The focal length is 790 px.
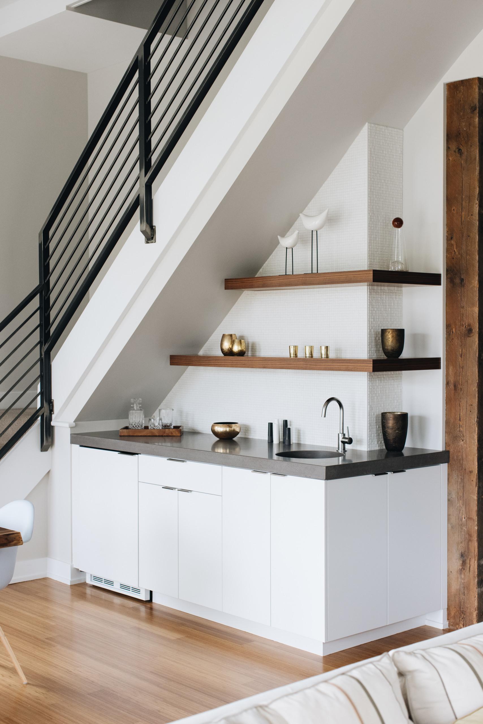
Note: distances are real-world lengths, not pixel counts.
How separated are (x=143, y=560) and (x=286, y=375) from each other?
129cm

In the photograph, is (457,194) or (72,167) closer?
(457,194)

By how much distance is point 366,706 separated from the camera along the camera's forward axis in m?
1.44

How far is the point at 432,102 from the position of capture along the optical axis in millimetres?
3941

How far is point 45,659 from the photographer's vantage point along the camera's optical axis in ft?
11.4

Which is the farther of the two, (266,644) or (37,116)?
(37,116)

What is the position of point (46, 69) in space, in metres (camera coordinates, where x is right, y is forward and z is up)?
(-1.49, 6.04, 2.24)

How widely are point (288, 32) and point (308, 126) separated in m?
0.44

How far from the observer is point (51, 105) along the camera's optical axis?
6090mm

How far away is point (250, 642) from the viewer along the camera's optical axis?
370cm

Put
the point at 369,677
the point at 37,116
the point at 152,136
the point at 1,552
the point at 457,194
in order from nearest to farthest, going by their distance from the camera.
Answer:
the point at 369,677 → the point at 1,552 → the point at 457,194 → the point at 152,136 → the point at 37,116

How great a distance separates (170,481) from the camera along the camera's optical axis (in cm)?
419

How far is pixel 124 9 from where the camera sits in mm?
4996

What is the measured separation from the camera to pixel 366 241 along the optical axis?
395 cm

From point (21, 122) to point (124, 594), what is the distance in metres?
3.60

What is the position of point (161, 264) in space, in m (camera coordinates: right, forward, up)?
(-0.41, 4.04, 0.50)

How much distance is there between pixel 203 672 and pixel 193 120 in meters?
3.35

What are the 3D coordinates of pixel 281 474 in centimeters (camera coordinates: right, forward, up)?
(18, 361, -52)

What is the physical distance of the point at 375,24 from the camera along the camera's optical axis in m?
3.30

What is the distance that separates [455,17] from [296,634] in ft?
9.45

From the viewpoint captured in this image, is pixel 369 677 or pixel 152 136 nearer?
pixel 369 677

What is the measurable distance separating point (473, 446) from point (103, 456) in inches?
82.0

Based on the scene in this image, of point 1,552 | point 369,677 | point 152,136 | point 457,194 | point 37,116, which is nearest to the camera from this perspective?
point 369,677
